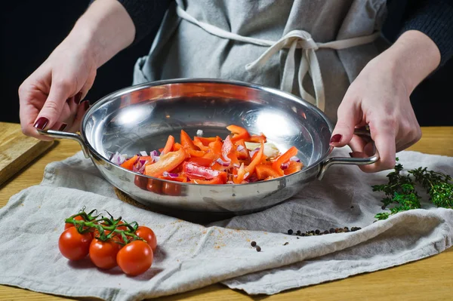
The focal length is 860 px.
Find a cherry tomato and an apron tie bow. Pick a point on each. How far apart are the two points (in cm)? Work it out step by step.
Cherry tomato: pixel (135, 258), depth ≈ 81.3 cm
Apron tie bow: pixel (290, 65), depth ≈ 115.1 cm
Gap in the image plane ≈ 27.6 cm
Depth gap = 115.1 − 81.3 = 33.8 cm
Total distance = √(gap in the image plane² + depth gap²) = √(27.6² + 33.8²) = 43.6 cm
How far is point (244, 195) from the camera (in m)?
0.879
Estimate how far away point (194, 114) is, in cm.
113.2
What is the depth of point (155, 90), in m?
1.119
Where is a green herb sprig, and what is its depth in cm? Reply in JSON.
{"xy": [408, 191], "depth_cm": 99.2}
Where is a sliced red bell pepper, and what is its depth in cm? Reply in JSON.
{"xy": [166, 163], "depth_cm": 95.6}
